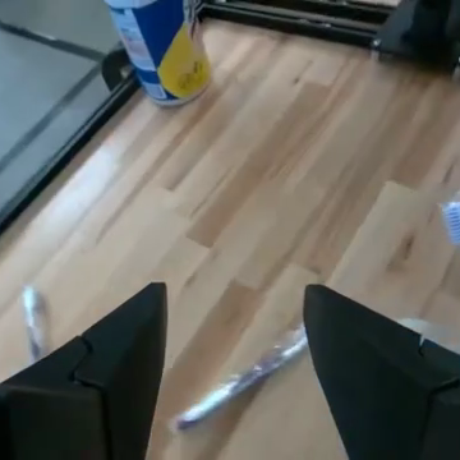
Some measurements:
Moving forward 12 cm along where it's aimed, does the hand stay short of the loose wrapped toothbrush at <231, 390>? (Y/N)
Y
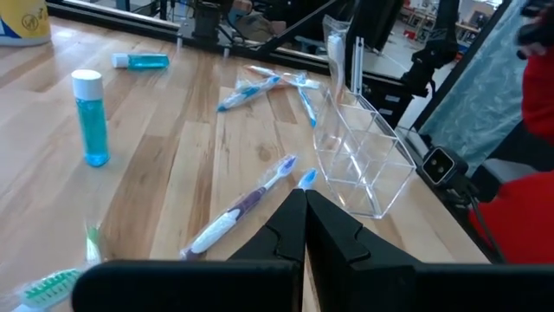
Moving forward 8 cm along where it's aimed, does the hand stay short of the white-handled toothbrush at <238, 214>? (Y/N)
Y
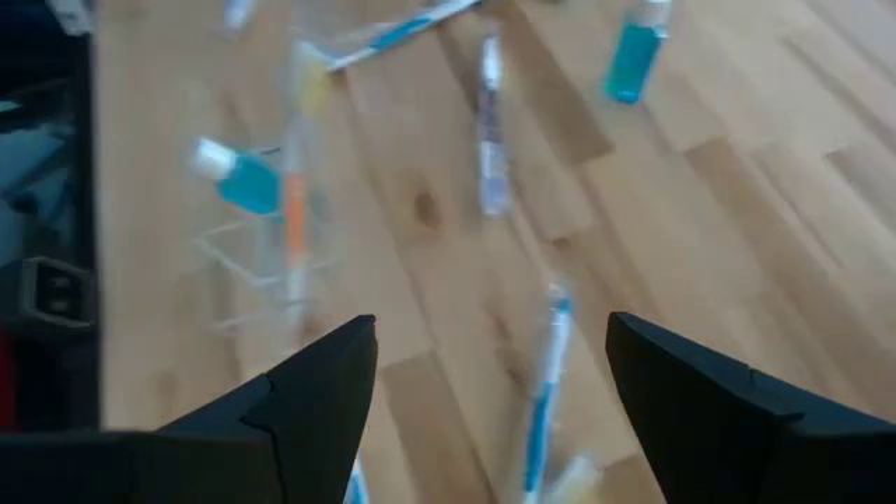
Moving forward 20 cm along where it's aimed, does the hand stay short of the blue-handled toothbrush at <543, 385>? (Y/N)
N
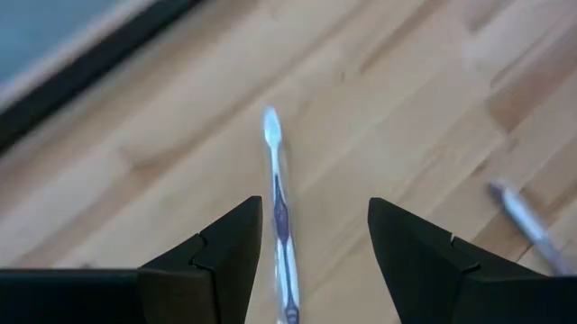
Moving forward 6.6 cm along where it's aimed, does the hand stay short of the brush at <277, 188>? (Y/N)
Y
